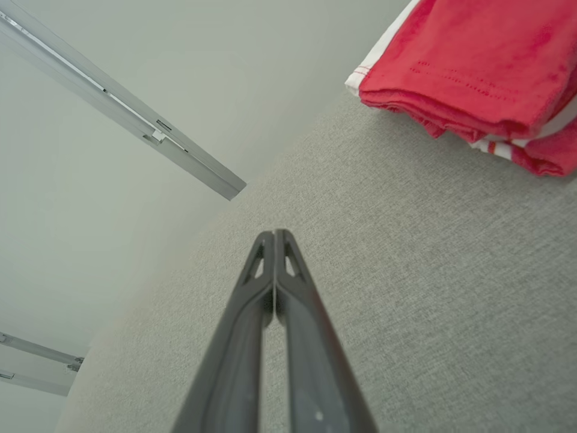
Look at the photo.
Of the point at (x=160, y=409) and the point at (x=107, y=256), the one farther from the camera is the point at (x=107, y=256).
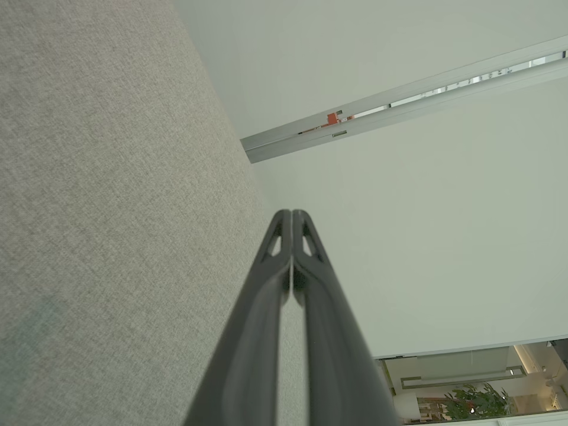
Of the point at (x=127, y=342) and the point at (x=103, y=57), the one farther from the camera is the point at (x=103, y=57).
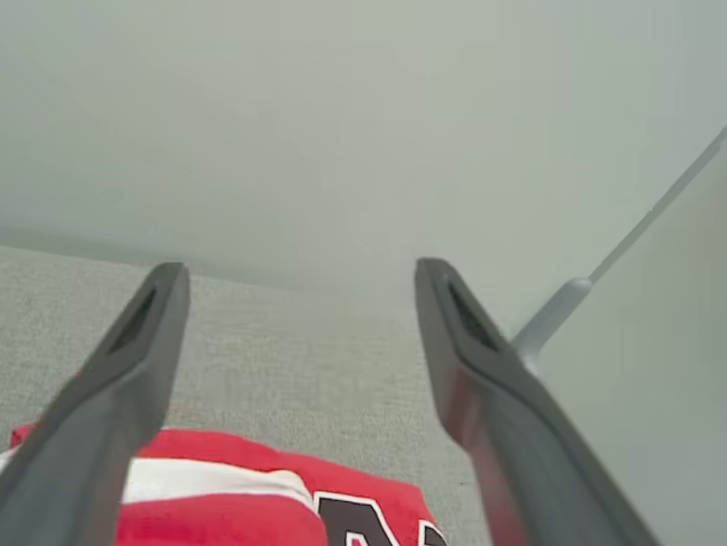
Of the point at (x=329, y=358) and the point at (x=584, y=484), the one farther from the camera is the point at (x=329, y=358).
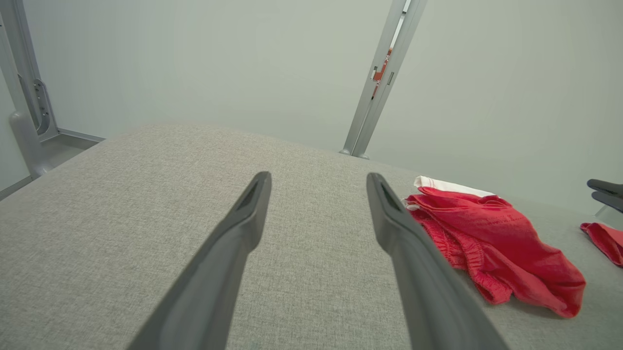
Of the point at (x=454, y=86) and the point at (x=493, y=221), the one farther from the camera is the point at (x=454, y=86).
